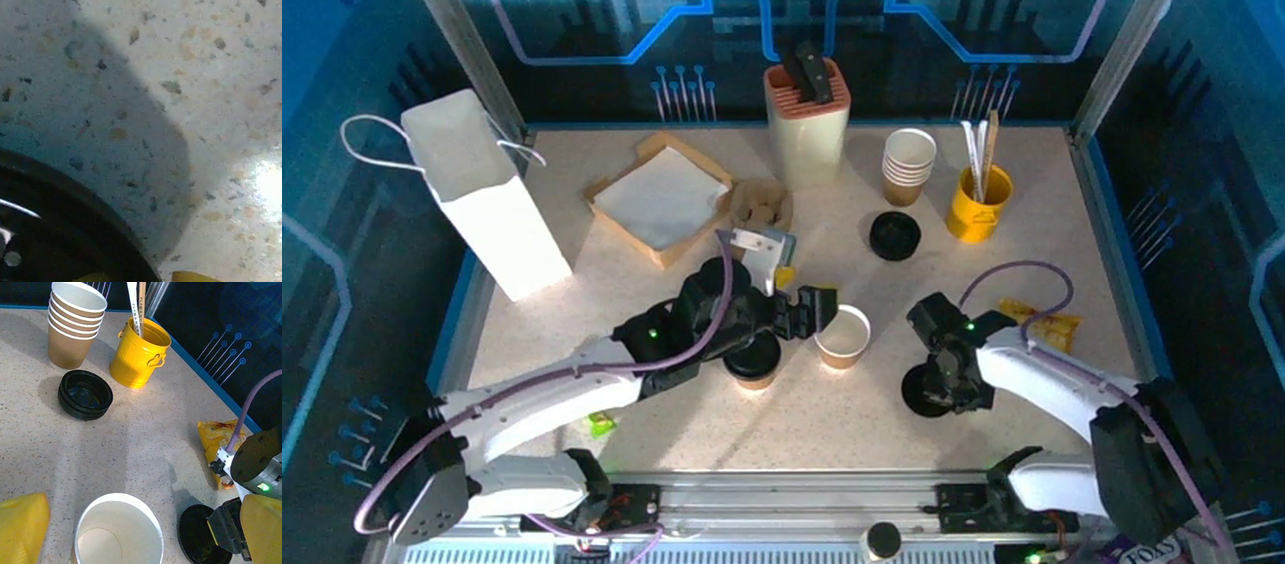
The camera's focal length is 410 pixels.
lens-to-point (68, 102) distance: 3.4 inches
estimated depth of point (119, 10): 3.2 inches
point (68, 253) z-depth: 3.4 inches
